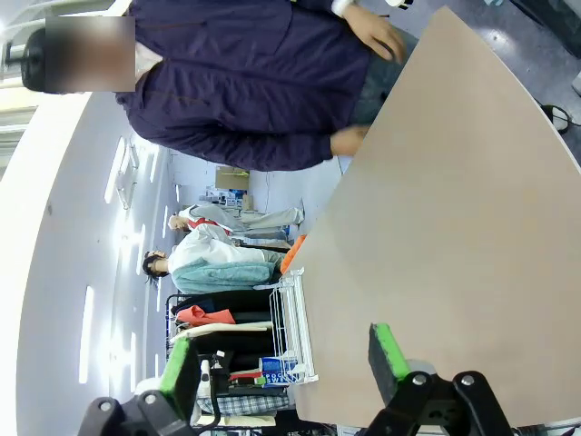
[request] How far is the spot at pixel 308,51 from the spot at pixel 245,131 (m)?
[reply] 0.238 metres.
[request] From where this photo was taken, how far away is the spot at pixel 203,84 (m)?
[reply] 0.661 metres.
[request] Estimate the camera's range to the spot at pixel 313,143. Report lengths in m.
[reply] 0.762 metres.
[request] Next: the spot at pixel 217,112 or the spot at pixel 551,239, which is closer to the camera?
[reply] The spot at pixel 551,239.
